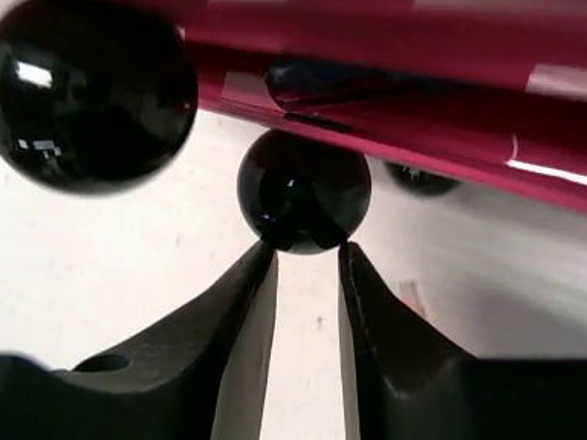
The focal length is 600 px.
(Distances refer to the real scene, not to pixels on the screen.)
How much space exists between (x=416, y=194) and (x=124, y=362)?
16.1 centimetres

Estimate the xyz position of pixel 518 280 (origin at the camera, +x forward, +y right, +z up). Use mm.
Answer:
(200, 77, -21)

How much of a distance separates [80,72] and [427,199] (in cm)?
16.2

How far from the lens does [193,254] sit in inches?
11.66

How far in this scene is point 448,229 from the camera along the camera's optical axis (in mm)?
215

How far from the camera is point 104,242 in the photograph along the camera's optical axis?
34.0cm

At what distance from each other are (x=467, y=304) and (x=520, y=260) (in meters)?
0.025

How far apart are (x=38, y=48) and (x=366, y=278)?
0.071 m

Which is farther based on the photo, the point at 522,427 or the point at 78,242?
the point at 78,242

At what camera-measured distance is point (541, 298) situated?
0.196 meters

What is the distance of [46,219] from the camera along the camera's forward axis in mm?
375

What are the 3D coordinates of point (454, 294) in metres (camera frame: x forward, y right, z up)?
(0.214, 0.058, -0.027)

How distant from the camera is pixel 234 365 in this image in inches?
4.01

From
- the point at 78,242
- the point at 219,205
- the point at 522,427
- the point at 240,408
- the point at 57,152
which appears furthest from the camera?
the point at 78,242

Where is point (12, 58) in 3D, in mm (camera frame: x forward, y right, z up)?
(79, -36, 21)

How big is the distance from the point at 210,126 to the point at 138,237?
76 millimetres

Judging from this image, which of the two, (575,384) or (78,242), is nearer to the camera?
(575,384)

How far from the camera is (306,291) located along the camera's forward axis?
255 mm

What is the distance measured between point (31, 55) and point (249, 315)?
61mm

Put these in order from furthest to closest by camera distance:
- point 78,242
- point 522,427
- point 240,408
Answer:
point 78,242 → point 240,408 → point 522,427

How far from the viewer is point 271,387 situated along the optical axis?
0.268 metres

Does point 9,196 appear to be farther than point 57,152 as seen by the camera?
Yes

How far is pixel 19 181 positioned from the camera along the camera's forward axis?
0.394 meters
